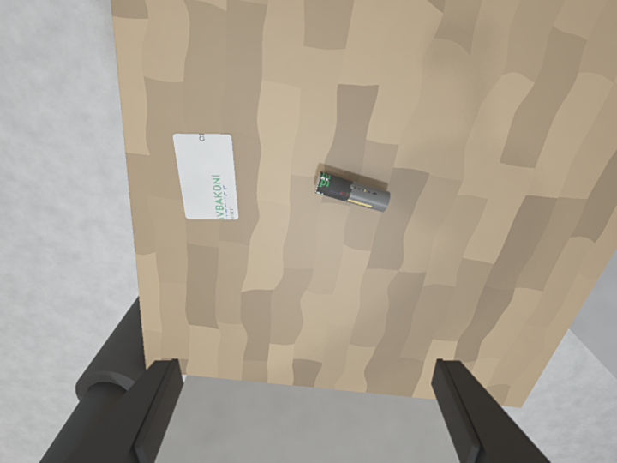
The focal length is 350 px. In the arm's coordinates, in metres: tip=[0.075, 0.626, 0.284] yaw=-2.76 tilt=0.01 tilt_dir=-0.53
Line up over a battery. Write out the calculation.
Battery: at (352, 192)
Where the gripper would land: (309, 155)
Gap right in the image ≈ 0.040 m
Gap up in the image ≈ -0.029 m
Image right, in the arm's axes = (cos(yaw), sin(yaw)) = (cos(-2.76), sin(-2.76)) = (-0.928, -0.372)
Image up, in the arm's axes = (-sin(yaw), cos(yaw)) = (0.372, -0.928)
Move = gap right * image right + gap up * image up = 0.040 * (-0.928, -0.372) + (-0.029) * (0.372, -0.928) = (-0.048, 0.012) m
Target = tip + move = (0.075, 0.626) + (-0.048, 0.012) = (0.027, 0.638) m
Distance to move = sqrt((-0.048)^2 + 0.012^2) = 0.049 m
Lined up before moving (within 0.02 m)? 0.049 >= 0.02, so no
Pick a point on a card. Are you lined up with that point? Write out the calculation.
Card: at (206, 176)
Where the gripper would land: (309, 155)
Gap right in the image ≈ -0.099 m
Gap up in the image ≈ -0.019 m
Image right, in the arm's axes = (cos(yaw), sin(yaw)) = (cos(-2.76), sin(-2.76)) = (-0.928, -0.372)
Image up, in the arm's axes = (-sin(yaw), cos(yaw)) = (0.372, -0.928)
Move = gap right * image right + gap up * image up = -0.099 * (-0.928, -0.372) + (-0.019) * (0.372, -0.928) = (0.085, 0.054) m
Target = tip + move = (0.075, 0.626) + (0.085, 0.054) = (0.160, 0.680) m
Distance to move = sqrt(0.085^2 + 0.054^2) = 0.101 m
Lined up (within 0.02 m)? 0.101 >= 0.02, so no
